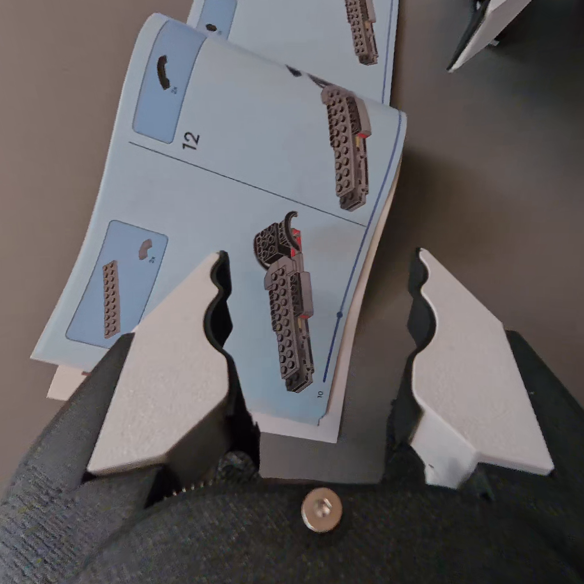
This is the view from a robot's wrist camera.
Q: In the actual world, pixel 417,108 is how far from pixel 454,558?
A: ~23.7 centimeters
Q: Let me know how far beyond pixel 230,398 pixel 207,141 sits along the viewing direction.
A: ~7.7 centimeters
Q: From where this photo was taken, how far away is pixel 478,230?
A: ~19.8 centimeters
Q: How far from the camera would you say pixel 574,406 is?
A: ~6.5 centimeters
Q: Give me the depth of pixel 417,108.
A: ~21.0 centimeters
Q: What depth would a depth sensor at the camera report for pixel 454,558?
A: ~4.4 centimeters
